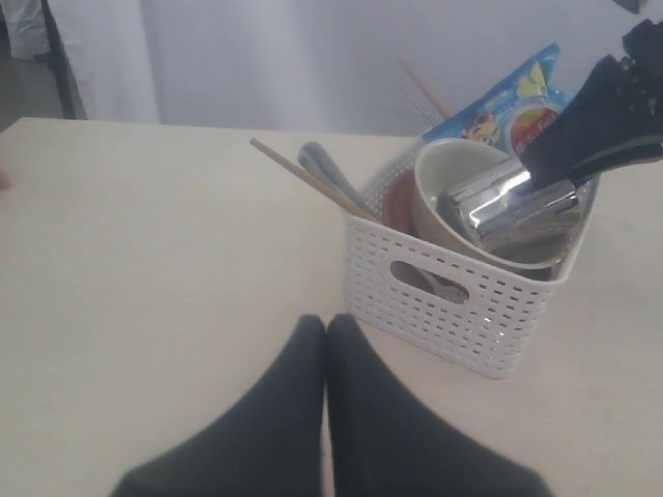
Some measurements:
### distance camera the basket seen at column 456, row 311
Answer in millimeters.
336 millimetres

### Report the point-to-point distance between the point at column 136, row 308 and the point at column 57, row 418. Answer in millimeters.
102 millimetres

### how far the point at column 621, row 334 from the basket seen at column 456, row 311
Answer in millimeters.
174 millimetres

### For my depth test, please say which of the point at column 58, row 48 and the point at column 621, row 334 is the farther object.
the point at column 58, row 48

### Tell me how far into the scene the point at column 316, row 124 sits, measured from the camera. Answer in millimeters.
906 millimetres

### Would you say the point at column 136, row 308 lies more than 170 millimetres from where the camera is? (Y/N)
Y

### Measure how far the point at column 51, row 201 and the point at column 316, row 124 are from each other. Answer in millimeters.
491 millimetres

